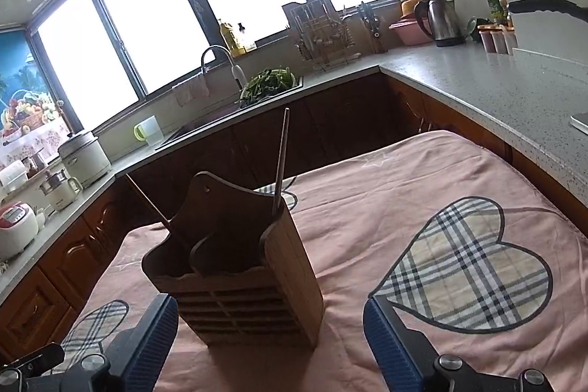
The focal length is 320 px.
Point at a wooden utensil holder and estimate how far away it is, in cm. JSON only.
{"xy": [228, 231], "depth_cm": 31.2}
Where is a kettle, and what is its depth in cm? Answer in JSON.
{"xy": [444, 21], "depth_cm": 103.9}
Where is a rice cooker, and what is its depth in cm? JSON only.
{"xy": [86, 164], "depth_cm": 162.0}
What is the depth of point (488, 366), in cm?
19.3
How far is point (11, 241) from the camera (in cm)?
105.4
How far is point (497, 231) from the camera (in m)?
0.299
